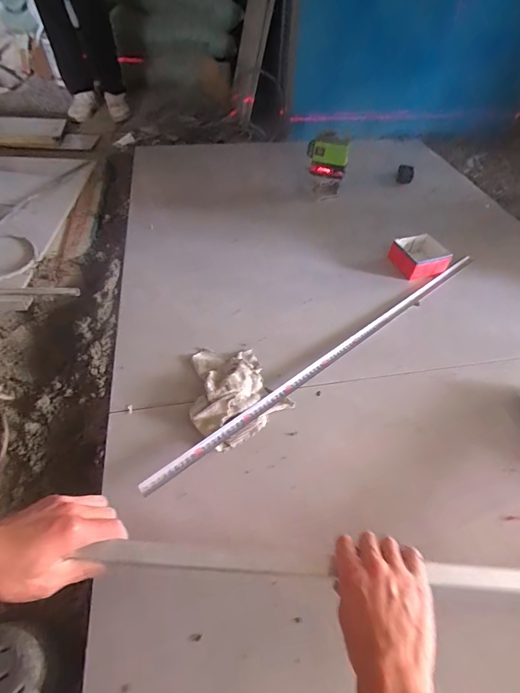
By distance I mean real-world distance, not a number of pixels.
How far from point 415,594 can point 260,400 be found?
359 millimetres

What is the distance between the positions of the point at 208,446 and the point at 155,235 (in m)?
0.78

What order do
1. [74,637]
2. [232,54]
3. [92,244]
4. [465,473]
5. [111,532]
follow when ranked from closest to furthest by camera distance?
[111,532] < [74,637] < [465,473] < [92,244] < [232,54]

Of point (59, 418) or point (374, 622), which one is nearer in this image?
point (374, 622)

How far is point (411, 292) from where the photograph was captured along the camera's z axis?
87.0 centimetres

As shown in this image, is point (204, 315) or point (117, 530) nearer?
point (117, 530)

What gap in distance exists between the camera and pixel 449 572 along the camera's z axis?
389mm

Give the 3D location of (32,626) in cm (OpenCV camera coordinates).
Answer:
(-28.6, 35.1, 45.2)

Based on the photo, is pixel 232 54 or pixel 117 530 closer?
pixel 117 530

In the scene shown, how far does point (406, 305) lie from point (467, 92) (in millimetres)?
1362

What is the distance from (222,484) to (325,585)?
0.19 meters

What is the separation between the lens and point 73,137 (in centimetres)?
155.3

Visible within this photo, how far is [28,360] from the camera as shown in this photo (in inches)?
29.14

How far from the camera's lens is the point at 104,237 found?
40.09 inches

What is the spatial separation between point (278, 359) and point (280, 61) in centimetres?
155.1

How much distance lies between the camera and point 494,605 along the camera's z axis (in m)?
0.50

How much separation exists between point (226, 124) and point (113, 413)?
143.5cm

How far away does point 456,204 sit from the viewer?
3.895 ft

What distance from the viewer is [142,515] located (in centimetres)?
50.0

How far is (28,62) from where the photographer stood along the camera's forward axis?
206.2cm

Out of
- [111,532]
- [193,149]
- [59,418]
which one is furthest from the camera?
[193,149]

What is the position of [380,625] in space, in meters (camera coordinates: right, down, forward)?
(0.106, 0.244, 0.315)

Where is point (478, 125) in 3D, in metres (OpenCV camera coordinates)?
(0.981, -0.994, 1.620)
